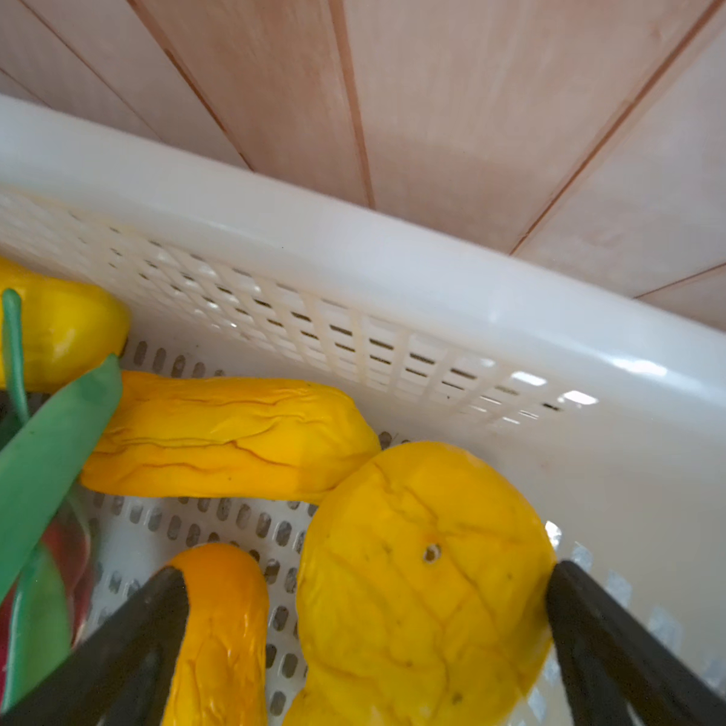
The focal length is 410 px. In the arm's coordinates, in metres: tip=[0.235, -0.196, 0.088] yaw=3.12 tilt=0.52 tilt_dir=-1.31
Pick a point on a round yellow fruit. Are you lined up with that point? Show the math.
Round yellow fruit: at (423, 584)
Spot straight below the gripper: (357, 587)
Offset right in the picture: about 0.015 m
Offset up in the picture: about 0.003 m
Picture right, in the arm's axes = (cos(yaw), sin(yaw)) = (cos(3.12), sin(3.12)) = (-1.000, 0.022)
Picture up, in the arm's axes = (-sin(yaw), cos(yaw)) = (-0.022, -1.000)
Move = offset right * picture right + offset up * picture up = 0.015 * (-1.000, 0.022) + 0.003 * (-0.022, -1.000) = (-0.015, -0.003) m
Goal = tip + move = (0.235, -0.196) + (-0.015, -0.003) = (0.220, -0.199) m
Distance to move = sqrt((-0.015)^2 + (-0.003)^2) = 0.015 m
Lined up (within 0.02 m)? 0.015 < 0.02, so yes
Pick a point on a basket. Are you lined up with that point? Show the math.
Basket: at (376, 264)
Spot straight below the gripper: (357, 587)
Offset right in the picture: about 0.008 m
Offset up in the picture: about 0.066 m
Picture right, in the arm's axes = (cos(yaw), sin(yaw)) = (cos(3.12), sin(3.12)) = (-1.000, 0.022)
Picture up, in the arm's axes = (-sin(yaw), cos(yaw)) = (-0.022, -1.000)
Move = offset right * picture right + offset up * picture up = 0.008 * (-1.000, 0.022) + 0.066 * (-0.022, -1.000) = (-0.009, -0.066) m
Goal = tip + move = (0.235, -0.196) + (-0.009, -0.066) = (0.226, -0.262) m
Distance to move = sqrt((-0.009)^2 + (-0.066)^2) = 0.067 m
Lined up (within 0.02 m)? 0.067 >= 0.02, so no
